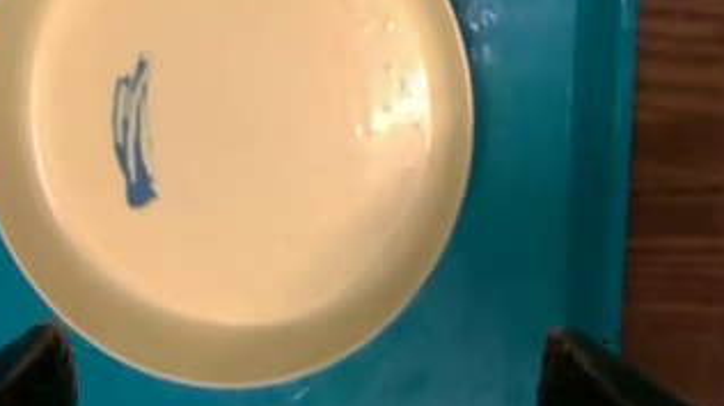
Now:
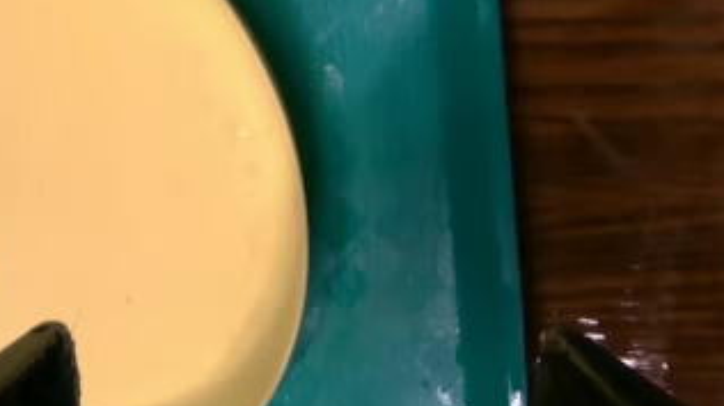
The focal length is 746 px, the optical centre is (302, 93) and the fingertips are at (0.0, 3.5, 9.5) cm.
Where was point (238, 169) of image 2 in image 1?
[405, 120]
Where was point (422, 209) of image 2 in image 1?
[548, 169]
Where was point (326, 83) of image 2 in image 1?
[482, 59]
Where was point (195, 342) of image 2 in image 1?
[330, 275]
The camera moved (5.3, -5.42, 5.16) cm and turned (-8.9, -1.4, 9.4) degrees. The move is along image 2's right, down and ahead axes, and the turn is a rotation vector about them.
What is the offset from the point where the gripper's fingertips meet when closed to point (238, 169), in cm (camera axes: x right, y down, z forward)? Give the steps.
Match in image 1: (405, 120)
Lens distortion: small
With the camera's turn undone = (405, 120) rotated by (8.9, 1.4, -9.4) degrees = (418, -15)
Disparity in y = -15 - 169 = -184 px
Pixels from centre = -15 - 93 = -108 px
Depth = (focal length * move down - pixels from centre * move ahead) / disparity = (746 * (-5.42) - (-108) * 5.16) / (-184) = (-4043.32 - (-557.28)) / (-184) = -3486.04 / (-184) = 18.9 cm
Right of the camera = (x - centre x) * depth / focal length = (238 - 302) * 18.9 / 746 = -1.6 cm
Down from the camera = (y - centre y) * depth / focal length = (169 - 93) * 18.9 / 746 = 1.9 cm
From the fingertips = (right, down, depth) - fingertips = (-1.6, 1.9, 18.9) - (0.0, 3.5, 9.5) = (-1.6, -1.6, 9.4) cm
Between the fingers? no
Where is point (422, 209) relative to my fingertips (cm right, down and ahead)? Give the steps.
Match in image 1: (548, 169)
Lens distortion: small
With the camera's turn undone = (548, 169) rotated by (8.9, 1.4, -9.4) degrees = (568, 10)
Disparity in y = 10 - 209 = -199 px
Pixels from centre = 10 - 93 = -83 px
Depth = (focal length * move down - pixels from centre * move ahead) / disparity = (746 * (-5.42) - (-83) * 5.16) / (-199) = (-4043.32 - (-428.28)) / (-199) = -3615.04 / (-199) = 18.2 cm
Right of the camera = (x - centre x) * depth / focal length = (422 - 302) * 18.2 / 746 = 2.9 cm
Down from the camera = (y - centre y) * depth / focal length = (209 - 93) * 18.2 / 746 = 2.8 cm
From the fingertips = (right, down, depth) - fingertips = (2.9, 2.8, 18.2) - (0.0, 3.5, 9.5) = (2.9, -0.7, 8.7) cm
Between the fingers? no
